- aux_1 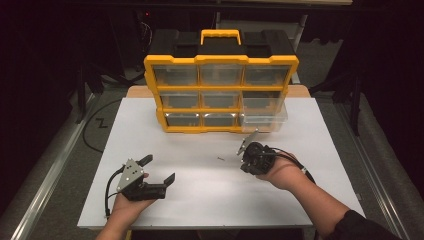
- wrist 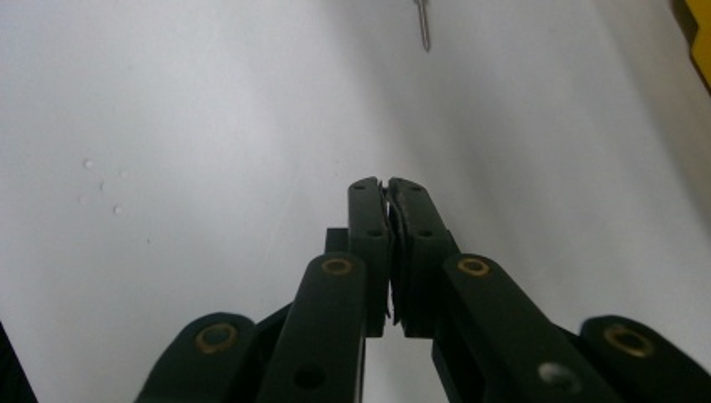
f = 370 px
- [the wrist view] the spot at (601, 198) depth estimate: 16.0 centimetres
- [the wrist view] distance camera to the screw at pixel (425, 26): 15.8 centimetres
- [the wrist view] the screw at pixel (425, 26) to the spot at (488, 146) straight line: 6.0 centimetres
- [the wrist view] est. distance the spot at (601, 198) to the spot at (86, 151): 21.9 centimetres
